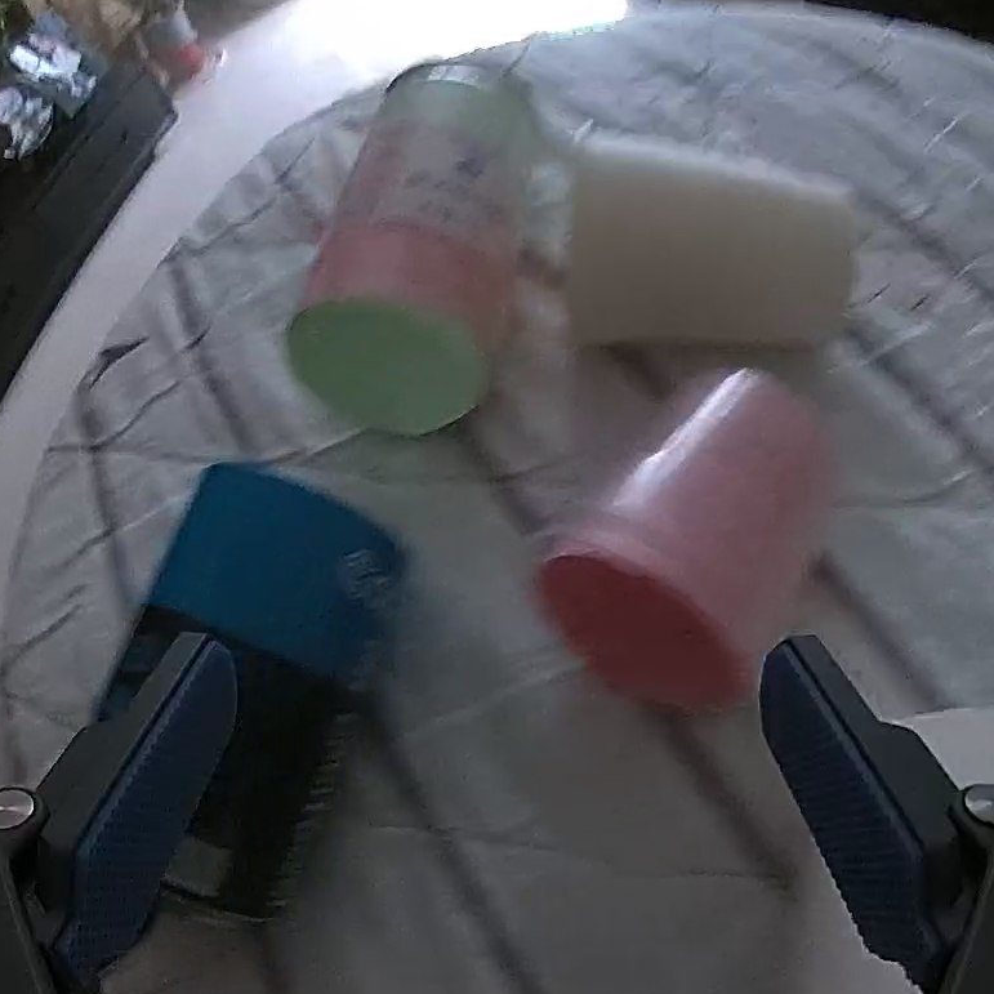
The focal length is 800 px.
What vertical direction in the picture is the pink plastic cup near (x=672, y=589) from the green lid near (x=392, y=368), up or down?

Down

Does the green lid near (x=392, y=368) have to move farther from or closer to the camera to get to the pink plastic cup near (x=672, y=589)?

Closer

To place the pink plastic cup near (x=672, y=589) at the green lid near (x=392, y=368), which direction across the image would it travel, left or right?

Left

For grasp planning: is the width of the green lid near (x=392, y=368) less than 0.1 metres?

Yep

